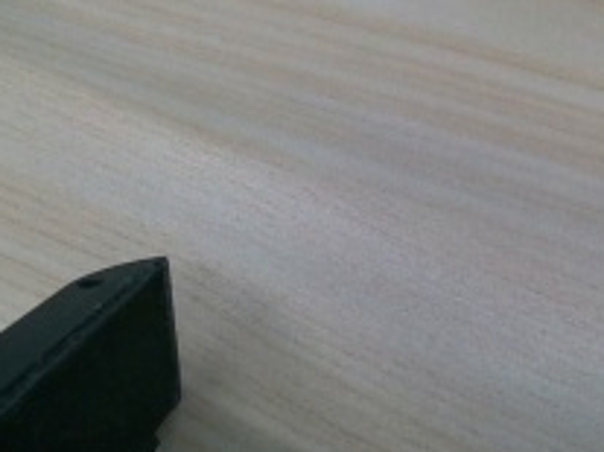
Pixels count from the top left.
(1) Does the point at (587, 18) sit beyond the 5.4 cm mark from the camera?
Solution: yes
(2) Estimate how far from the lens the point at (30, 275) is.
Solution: approx. 12.0 cm
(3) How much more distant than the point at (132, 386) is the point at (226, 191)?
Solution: approx. 4.4 cm
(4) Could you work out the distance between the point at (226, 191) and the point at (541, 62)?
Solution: approx. 6.7 cm
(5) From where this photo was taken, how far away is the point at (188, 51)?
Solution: approx. 13.7 cm
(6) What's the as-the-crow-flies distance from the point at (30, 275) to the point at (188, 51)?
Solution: approx. 5.3 cm
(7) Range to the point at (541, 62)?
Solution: approx. 12.2 cm
